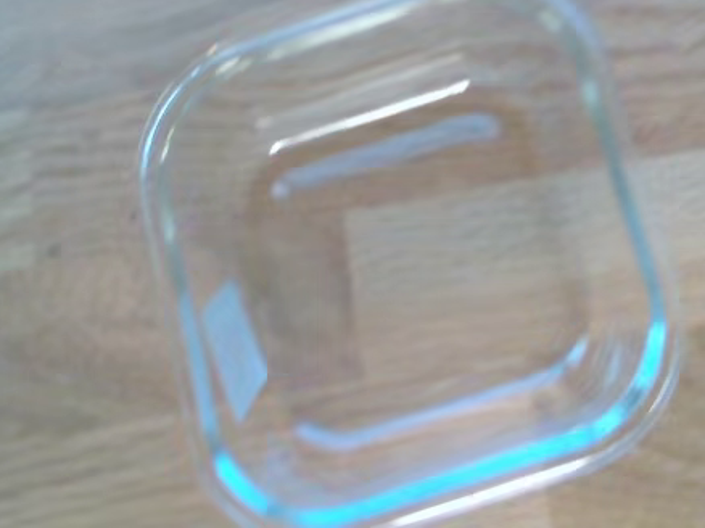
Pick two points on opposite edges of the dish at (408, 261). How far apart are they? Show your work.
Actual size ≈ 14.7 cm
Edges: (177, 320), (631, 191)
Apparent size = √((631 − 177)² + (320 − 191)²) = 472 px
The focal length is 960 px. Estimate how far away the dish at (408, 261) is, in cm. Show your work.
Distance = focal length × actual size / apparent size = 960 × 14.7 / 472 = 29.9 cm
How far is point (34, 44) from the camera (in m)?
0.327
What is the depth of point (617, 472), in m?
0.282
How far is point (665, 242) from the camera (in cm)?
29.6
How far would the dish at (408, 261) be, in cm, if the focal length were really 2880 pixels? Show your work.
Distance = focal length × actual size / apparent size = 2880 × 14.7 / 472 = 89.7 cm
